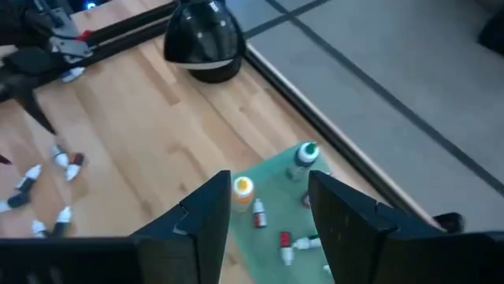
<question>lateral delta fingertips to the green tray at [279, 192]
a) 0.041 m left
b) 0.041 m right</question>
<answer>b</answer>
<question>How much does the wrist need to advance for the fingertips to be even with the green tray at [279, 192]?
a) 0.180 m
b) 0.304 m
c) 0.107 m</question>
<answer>b</answer>
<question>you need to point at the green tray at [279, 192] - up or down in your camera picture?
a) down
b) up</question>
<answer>a</answer>
